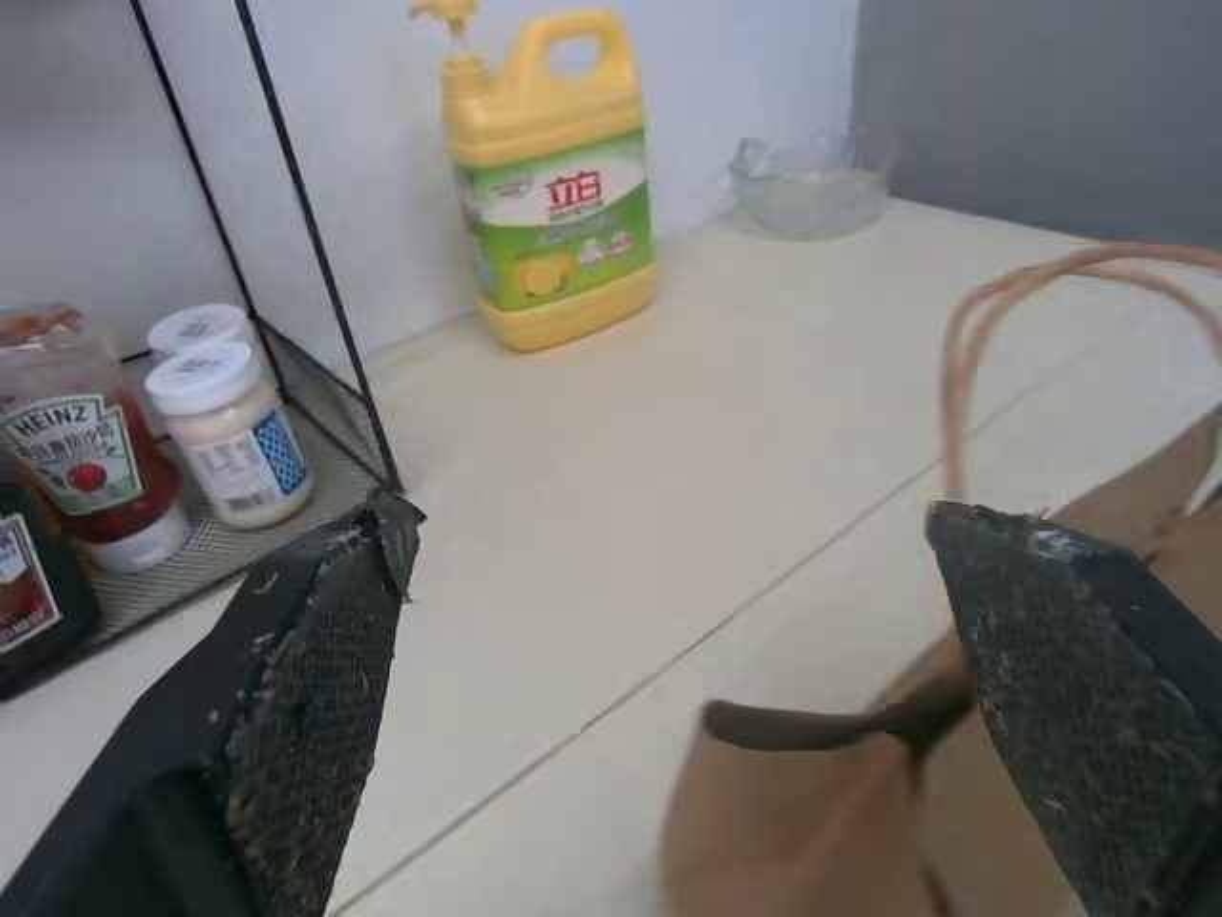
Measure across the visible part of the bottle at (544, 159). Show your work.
Actual size ≈ 14.3 cm
Endpoints: (460, 179), (642, 137)
Size in the image = √((642 - 460)² + (179 - 137)²) = 187 px
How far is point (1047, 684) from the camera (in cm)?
7.7
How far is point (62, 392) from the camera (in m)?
0.38
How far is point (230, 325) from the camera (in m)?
0.46
